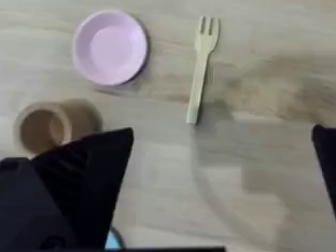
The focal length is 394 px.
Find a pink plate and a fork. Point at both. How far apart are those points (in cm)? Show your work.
Pink plate: at (109, 48), depth ~ 41.5 cm
Fork: at (201, 68), depth ~ 41.2 cm
Difference across the image ~ 10.0 cm
Depth difference = 41.5 - 41.2 = 0.3 cm
Distance = sqrt(difference across the image**2 + depth difference**2) = sqrt(10.0**2 + 0.3**2) = 10.0 cm
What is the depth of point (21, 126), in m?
0.370
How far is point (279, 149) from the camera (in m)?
0.406
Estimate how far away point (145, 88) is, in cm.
41.9
